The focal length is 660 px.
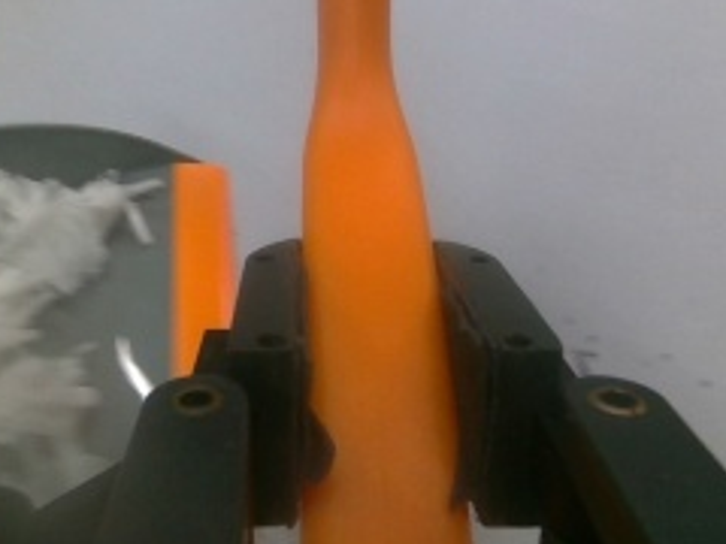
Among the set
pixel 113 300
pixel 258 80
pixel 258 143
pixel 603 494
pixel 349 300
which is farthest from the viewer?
pixel 258 80

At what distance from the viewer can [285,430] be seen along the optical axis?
7.9 centimetres

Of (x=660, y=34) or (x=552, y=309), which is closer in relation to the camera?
(x=552, y=309)

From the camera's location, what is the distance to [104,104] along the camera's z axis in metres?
0.239

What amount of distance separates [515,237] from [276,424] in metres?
0.137

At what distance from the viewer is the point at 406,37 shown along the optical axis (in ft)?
0.860

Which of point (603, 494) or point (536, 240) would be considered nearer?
point (603, 494)

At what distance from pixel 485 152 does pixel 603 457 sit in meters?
0.170

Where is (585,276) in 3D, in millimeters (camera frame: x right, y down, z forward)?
(62, 1, 193)

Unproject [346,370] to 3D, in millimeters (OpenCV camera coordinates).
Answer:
(-3, 14, 94)

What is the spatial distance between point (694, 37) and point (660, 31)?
0.040ft

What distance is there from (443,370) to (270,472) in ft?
0.094

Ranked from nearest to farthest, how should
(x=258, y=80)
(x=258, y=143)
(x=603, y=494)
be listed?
(x=603, y=494) → (x=258, y=143) → (x=258, y=80)

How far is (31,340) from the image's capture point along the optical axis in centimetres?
17.5

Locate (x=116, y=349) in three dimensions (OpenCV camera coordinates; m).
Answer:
(-0.068, 0.021, 0.177)

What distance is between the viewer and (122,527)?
2.10 inches

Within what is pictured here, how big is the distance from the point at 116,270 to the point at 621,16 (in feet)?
0.718

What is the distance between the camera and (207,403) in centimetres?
7.3

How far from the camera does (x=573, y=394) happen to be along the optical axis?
2.93 inches

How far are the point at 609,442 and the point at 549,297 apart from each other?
126 mm

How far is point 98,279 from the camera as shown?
0.604 feet

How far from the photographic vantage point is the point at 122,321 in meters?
0.181
